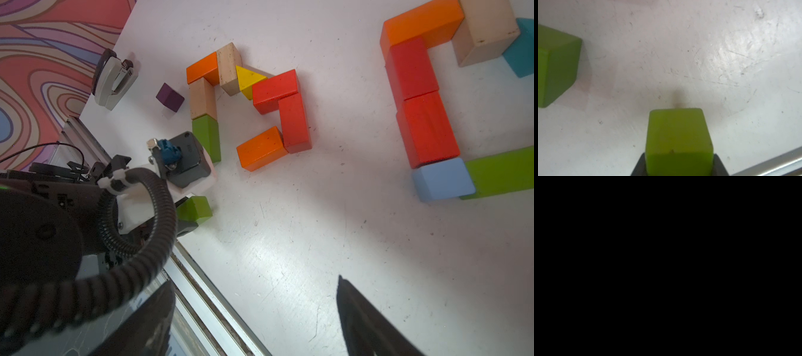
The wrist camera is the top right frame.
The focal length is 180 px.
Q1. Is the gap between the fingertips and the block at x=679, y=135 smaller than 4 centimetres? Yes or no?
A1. yes

